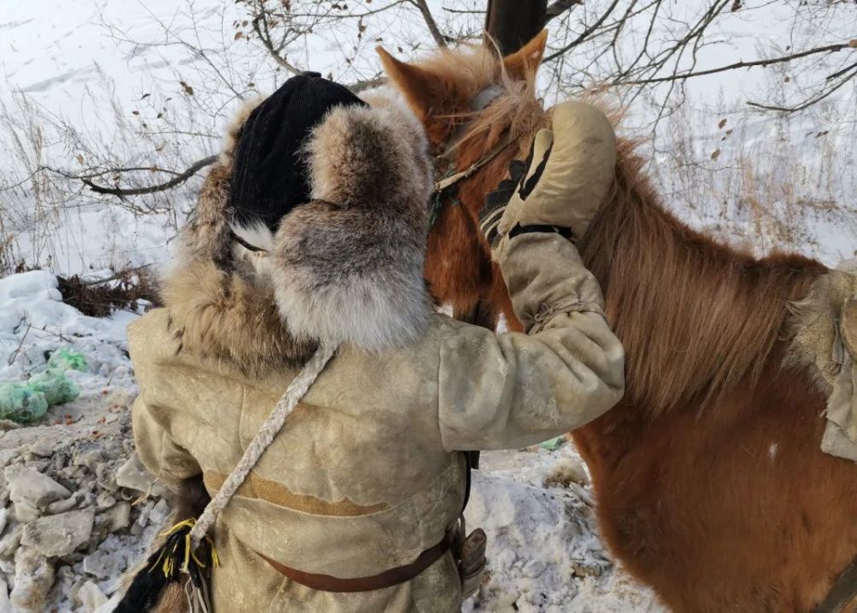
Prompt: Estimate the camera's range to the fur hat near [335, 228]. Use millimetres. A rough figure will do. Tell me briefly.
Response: Depth: 975 mm.

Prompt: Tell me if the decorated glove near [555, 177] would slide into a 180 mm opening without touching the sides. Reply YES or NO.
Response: YES

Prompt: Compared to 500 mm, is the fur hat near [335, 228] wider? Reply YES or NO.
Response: NO

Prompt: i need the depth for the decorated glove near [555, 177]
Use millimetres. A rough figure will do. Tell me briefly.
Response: 1199 mm from the camera.

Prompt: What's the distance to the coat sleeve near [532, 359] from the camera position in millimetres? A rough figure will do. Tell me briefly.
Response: Around 1026 mm.

